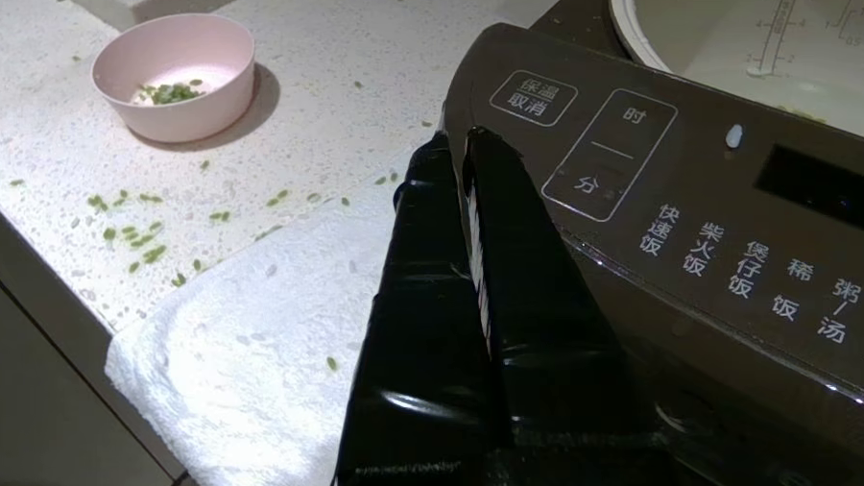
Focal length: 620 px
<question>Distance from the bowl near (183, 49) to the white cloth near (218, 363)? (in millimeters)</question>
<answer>283</answer>
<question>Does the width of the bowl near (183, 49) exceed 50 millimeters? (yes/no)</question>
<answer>yes</answer>
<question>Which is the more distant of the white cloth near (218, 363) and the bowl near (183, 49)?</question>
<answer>bowl</answer>
